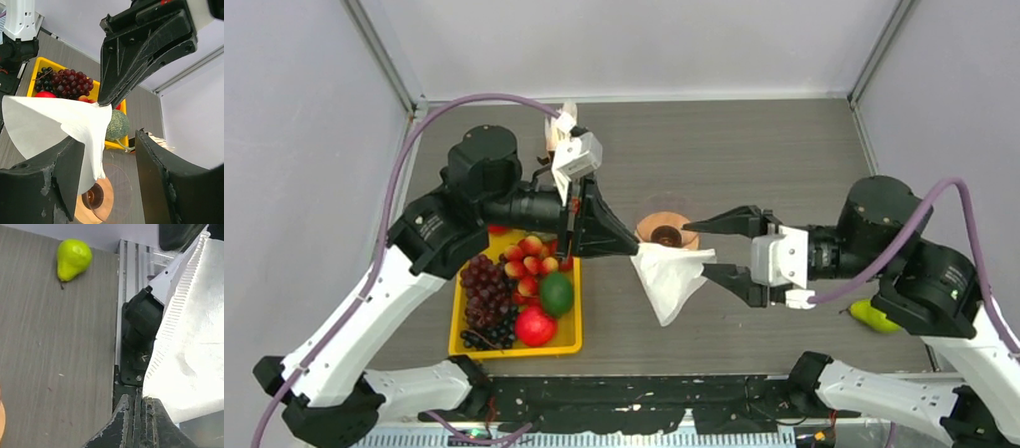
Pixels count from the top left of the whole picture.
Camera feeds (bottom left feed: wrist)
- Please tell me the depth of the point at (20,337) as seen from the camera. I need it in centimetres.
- Close to 60.1 cm.
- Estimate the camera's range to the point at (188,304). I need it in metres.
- Depth: 0.161 m.
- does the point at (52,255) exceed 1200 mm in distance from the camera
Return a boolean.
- false
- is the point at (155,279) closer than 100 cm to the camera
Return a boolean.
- true
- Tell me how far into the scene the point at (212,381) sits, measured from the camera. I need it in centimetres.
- Roughly 15.8 cm from the viewpoint.
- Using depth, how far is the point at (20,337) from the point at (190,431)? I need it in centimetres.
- Just about 36.5 cm.
